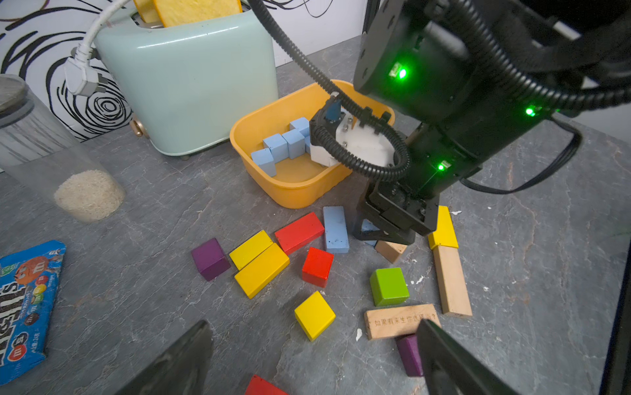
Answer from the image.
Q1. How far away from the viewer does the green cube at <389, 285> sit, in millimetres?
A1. around 235 millimetres

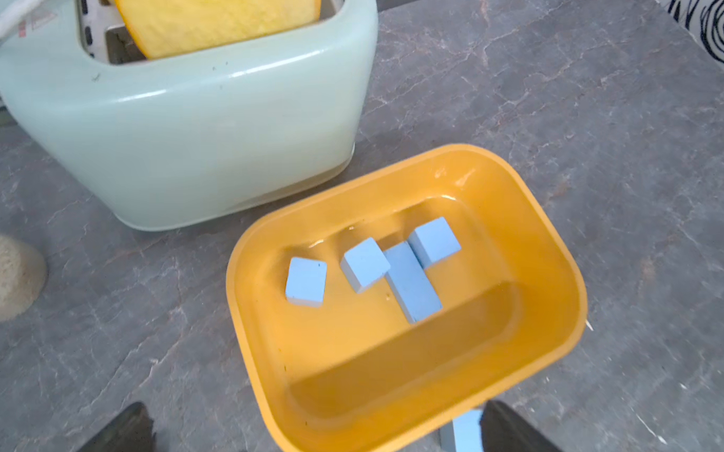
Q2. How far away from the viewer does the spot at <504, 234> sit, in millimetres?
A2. around 333 millimetres

